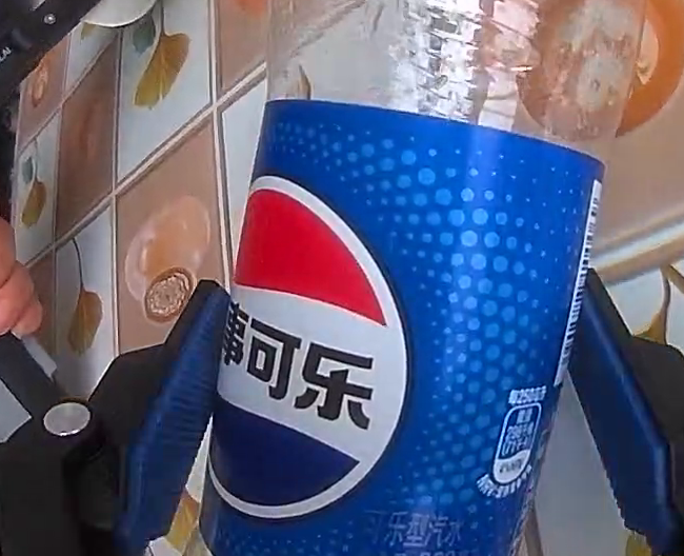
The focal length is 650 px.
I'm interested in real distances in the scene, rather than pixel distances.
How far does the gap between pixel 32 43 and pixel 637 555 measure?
0.846 ft

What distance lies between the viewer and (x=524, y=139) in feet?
0.283

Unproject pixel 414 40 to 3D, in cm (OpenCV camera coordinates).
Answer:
(1.0, -3.3, 8.6)

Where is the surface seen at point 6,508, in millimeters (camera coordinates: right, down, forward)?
(-39, 29, 66)

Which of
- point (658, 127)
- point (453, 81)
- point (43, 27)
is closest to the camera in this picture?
point (453, 81)

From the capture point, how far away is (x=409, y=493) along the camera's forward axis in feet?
0.291

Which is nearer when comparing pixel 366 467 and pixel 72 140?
pixel 366 467

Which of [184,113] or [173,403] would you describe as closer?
[173,403]

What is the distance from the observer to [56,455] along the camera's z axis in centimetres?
7.5

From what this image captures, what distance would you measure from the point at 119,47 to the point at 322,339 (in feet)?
0.940

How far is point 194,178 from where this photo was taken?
9.46 inches

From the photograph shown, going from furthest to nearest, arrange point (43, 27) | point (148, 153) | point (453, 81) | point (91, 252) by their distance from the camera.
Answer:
point (91, 252), point (148, 153), point (43, 27), point (453, 81)

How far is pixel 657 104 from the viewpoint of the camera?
4.14 inches

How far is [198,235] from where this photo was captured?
234 millimetres

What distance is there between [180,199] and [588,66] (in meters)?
0.187

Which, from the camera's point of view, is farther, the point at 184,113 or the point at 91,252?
the point at 91,252

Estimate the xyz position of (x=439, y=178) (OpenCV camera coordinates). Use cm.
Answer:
(1.3, -1.3, 8.5)

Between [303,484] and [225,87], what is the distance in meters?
0.171

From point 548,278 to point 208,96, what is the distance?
18.0cm

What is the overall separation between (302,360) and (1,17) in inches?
98.86

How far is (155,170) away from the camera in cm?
26.8

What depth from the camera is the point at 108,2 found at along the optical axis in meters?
0.266

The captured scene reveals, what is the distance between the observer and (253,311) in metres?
0.098
